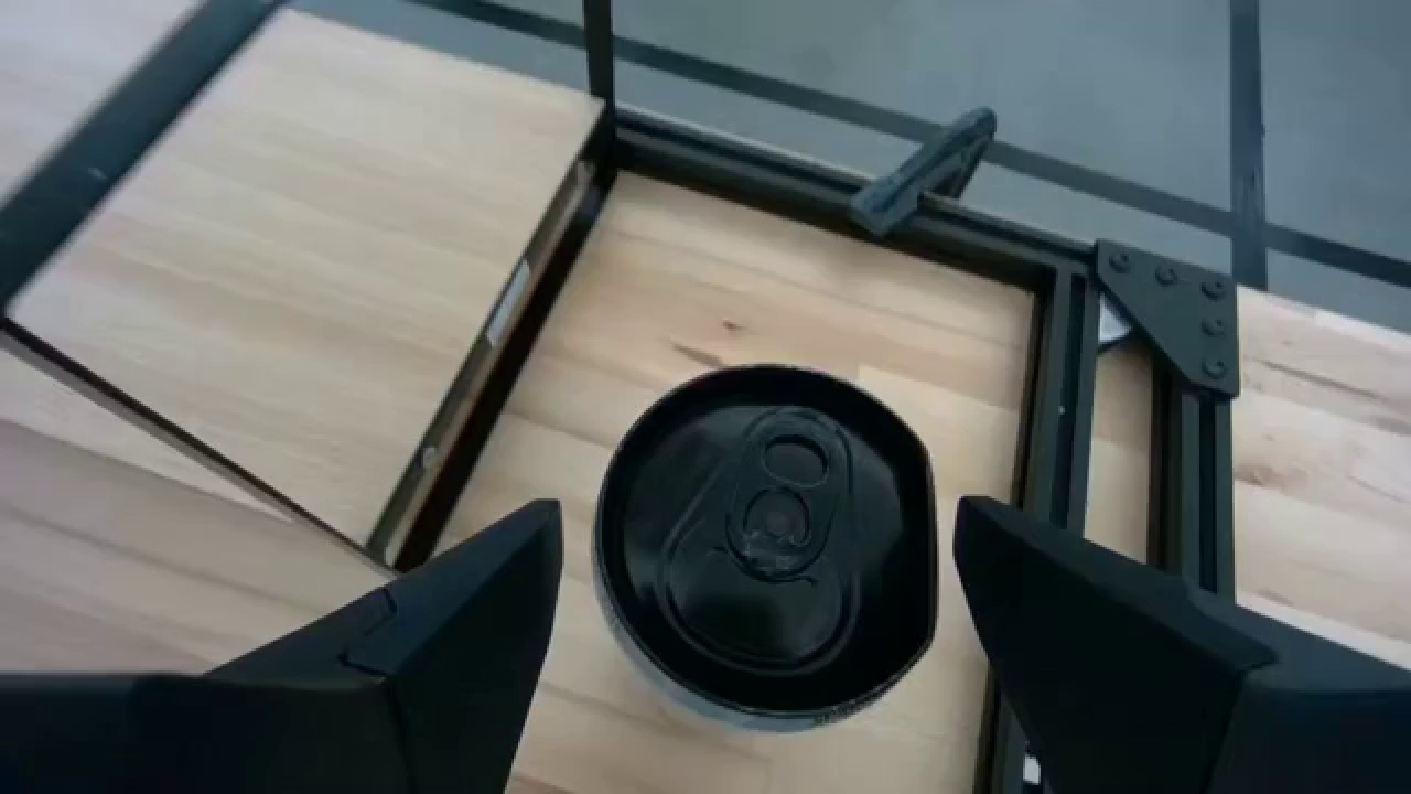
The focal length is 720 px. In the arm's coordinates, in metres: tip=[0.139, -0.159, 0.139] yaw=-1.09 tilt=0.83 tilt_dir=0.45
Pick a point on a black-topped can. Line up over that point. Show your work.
Black-topped can: pixel (768, 541)
Going straight down, the gripper lands at: (768, 521)
Offset right in the picture ≈ -0.001 m
Offset up in the picture ≈ -0.003 m
Picture right, in the arm's axes = (cos(yaw), sin(yaw)) = (cos(-1.09), sin(-1.09)) = (0.462, -0.887)
Picture up, in the arm's axes = (-sin(yaw), cos(yaw)) = (0.887, 0.462)
Move = offset right × picture right + offset up × picture up = -0.001 × (0.462, -0.887) + (-0.003) × (0.887, 0.462) = (-0.003, 0.000) m
Target = tip + move = (0.139, -0.159) + (-0.003, 0.000) = (0.136, -0.159) m
Distance to move = √((-0.003)² + 0.000²) = 0.003 m
Lined up already (within 0.02 m)? 0.003 < 0.02, so yes
